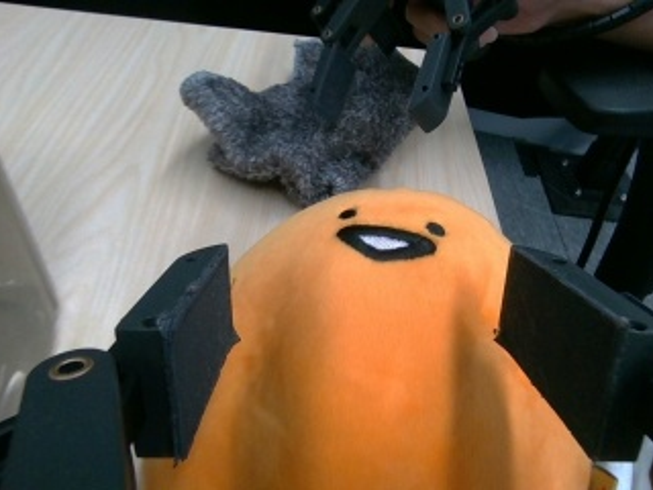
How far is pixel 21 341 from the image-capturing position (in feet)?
0.568

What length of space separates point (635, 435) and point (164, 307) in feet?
0.256

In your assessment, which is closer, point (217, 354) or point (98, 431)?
point (98, 431)

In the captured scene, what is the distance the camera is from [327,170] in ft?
0.845

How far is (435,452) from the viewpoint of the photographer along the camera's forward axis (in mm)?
79

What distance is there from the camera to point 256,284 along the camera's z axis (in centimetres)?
11.3

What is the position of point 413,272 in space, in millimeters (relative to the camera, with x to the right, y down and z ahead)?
(19, 6, 96)

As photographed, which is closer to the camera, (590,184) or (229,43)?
(229,43)

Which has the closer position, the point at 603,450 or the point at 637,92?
the point at 603,450

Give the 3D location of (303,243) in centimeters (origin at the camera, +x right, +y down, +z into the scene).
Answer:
(-0.6, 0.0, 11.5)

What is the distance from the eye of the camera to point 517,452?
0.083 meters

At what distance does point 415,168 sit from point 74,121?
0.794ft

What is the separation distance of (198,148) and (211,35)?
0.559 ft

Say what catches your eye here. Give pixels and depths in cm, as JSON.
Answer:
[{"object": "plush toy", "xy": [376, 337], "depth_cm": 8.7}]

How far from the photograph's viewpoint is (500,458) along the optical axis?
82mm

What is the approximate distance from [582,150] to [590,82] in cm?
133.9

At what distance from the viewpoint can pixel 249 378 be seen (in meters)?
0.092

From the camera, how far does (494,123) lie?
4.798ft
